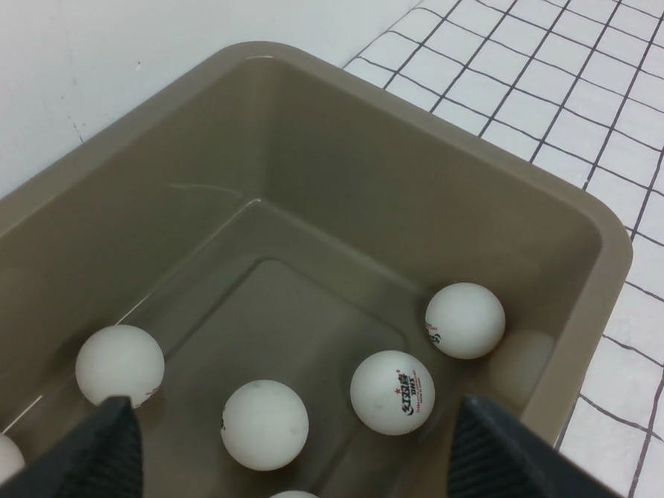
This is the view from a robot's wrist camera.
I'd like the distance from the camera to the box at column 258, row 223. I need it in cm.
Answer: Around 40.9 cm.
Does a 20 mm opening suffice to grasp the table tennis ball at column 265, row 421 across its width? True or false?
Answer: false
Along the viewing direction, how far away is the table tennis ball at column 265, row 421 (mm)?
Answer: Around 290 mm.
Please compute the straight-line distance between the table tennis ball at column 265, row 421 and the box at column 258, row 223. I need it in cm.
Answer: It's about 15.3 cm.
